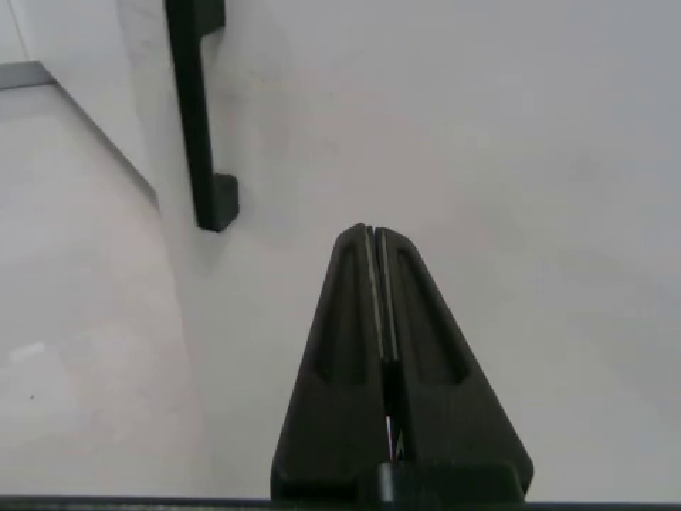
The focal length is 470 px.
When point (94,158) and point (134,400) are compared by camera distance, the farther is point (94,158).
The camera's distance to point (77,58) comes out to 1.30 m.
The camera is separated from point (9,200) by 1.33 m.
In this photo, of point (13,189) and point (178,471), the more distant one is point (13,189).
